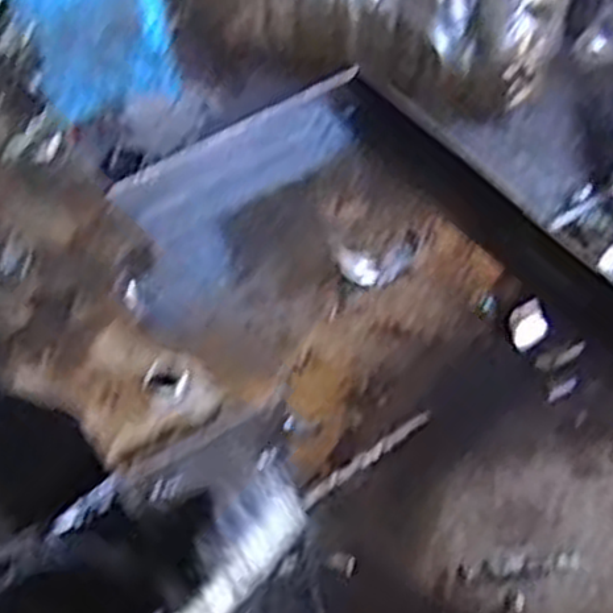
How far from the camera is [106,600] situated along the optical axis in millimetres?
451

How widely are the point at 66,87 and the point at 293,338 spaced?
315 millimetres

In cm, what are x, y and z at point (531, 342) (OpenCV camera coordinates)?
(17.7, 2.7, 81.7)

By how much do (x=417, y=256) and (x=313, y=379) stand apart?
153 mm

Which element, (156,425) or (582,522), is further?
(582,522)

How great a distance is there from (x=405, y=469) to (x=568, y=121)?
1.234ft

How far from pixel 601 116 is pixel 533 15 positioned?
4.76 inches

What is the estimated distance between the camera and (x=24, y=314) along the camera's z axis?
0.991 ft

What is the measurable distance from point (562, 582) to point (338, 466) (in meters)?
0.174

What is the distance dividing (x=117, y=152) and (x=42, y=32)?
135 mm

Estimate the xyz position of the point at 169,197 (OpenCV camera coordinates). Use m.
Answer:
(-0.121, -0.097, 0.906)

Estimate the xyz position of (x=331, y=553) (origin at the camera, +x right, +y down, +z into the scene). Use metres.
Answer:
(0.017, 0.169, 0.722)

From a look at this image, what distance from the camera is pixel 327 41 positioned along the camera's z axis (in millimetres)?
971

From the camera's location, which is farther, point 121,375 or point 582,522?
point 582,522

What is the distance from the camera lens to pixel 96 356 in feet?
0.946

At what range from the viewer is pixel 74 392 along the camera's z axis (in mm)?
280

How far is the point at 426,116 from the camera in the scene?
91.8 cm

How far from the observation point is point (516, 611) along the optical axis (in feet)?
2.269

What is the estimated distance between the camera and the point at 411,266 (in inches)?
34.98

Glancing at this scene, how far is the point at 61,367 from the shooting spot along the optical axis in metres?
0.287
